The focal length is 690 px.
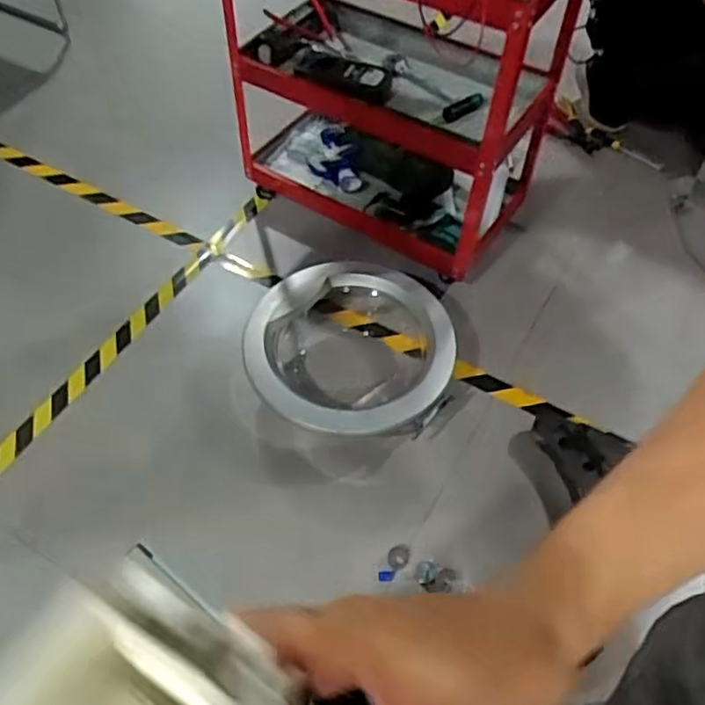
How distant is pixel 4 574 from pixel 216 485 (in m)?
0.403

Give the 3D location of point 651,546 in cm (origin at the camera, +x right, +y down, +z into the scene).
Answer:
(12.3, 8.0, 28.4)

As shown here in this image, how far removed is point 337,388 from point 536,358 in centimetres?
45.8

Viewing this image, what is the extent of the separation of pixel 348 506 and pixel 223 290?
630 millimetres

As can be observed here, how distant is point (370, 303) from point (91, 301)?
25.31 inches

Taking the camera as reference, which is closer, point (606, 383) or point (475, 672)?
point (475, 672)

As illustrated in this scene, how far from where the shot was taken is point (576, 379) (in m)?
1.542

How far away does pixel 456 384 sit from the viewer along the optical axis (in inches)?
57.48

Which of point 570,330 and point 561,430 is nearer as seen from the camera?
point 561,430

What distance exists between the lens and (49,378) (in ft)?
5.175

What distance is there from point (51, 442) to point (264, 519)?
1.482 ft

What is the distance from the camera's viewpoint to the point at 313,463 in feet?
4.607

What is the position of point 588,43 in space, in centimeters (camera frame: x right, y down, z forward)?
(64.6, -84.6, 189.3)

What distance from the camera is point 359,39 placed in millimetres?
1604

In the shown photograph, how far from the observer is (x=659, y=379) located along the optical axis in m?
1.534

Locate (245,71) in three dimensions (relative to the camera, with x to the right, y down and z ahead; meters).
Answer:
(-0.232, -0.611, 1.504)

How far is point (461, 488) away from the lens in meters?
1.421

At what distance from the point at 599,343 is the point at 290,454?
0.752 metres

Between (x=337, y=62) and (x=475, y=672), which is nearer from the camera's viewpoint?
(x=475, y=672)

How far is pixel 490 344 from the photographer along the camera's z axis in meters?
1.562

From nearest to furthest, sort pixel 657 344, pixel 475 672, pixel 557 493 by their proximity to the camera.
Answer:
pixel 475 672 → pixel 557 493 → pixel 657 344

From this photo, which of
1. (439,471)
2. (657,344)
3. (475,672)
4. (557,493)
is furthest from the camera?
(657,344)

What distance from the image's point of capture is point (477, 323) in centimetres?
157.6
